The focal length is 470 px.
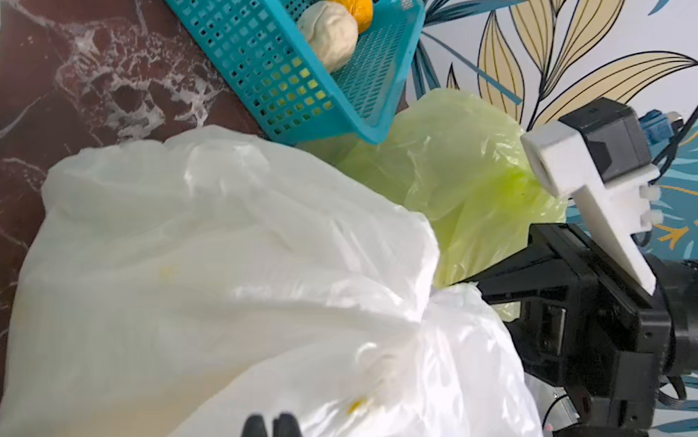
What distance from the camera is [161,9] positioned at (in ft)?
1.219

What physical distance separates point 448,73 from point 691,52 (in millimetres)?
295

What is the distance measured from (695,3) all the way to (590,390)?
1.856 ft

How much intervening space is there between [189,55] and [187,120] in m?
0.065

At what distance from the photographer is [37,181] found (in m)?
0.249

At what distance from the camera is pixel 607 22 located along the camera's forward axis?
0.671 metres

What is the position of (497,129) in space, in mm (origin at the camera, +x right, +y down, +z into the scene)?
(124, -75, 429)

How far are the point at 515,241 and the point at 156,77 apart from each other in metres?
0.341

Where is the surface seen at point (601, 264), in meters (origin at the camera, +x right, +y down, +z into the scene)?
(0.137, 0.021, 0.294)

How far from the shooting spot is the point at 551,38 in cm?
70.1

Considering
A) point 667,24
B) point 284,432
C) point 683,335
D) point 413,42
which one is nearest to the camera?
point 284,432

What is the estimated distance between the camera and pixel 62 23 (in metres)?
0.288

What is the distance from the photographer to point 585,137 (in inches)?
9.92

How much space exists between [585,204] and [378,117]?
0.186 metres

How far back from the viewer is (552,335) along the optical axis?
29.5 cm

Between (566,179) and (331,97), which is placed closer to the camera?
(566,179)

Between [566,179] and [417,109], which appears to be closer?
[566,179]

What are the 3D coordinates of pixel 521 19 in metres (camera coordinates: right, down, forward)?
(0.244, -0.275, 0.707)

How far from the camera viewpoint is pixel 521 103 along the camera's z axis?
74.7 cm

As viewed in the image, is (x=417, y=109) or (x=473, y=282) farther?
(x=417, y=109)

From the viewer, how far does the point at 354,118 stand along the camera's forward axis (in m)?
0.370

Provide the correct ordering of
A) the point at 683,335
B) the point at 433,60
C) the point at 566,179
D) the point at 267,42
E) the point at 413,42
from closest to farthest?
1. the point at 566,179
2. the point at 683,335
3. the point at 267,42
4. the point at 413,42
5. the point at 433,60

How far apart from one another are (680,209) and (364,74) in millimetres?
485
